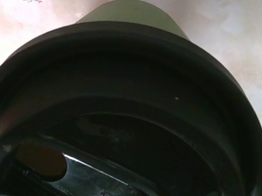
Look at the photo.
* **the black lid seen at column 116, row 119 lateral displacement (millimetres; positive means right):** 1
